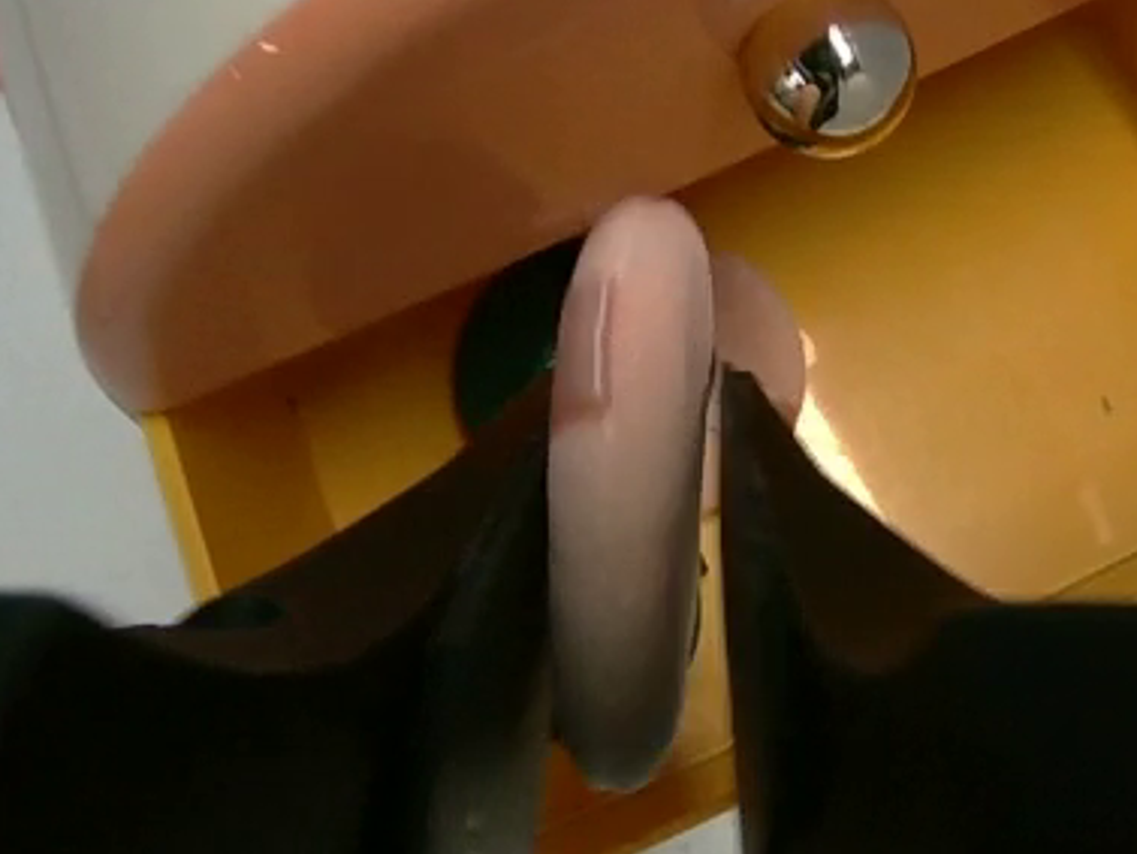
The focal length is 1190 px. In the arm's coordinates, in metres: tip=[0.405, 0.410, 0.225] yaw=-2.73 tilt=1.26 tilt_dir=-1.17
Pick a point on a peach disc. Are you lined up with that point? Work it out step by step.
Peach disc: pixel (631, 402)
Spot straight below the gripper: (647, 400)
Offset right in the picture ≈ -0.001 m
Offset up in the picture ≈ -0.012 m
Picture right, in the arm's axes = (cos(yaw), sin(yaw)) = (cos(-2.73), sin(-2.73)) = (-0.916, -0.400)
Picture up, in the arm's axes = (-sin(yaw), cos(yaw)) = (0.400, -0.916)
Move = offset right · picture right + offset up · picture up = -0.001 · (-0.916, -0.400) + (-0.012) · (0.400, -0.916) = (-0.004, 0.011) m
Target = tip + move = (0.405, 0.410) + (-0.004, 0.011) = (0.401, 0.421) m
Length of the move = √((-0.004)² + 0.011²) = 0.012 m
Lined up (within 0.02 m)? 0.012 < 0.02, so yes
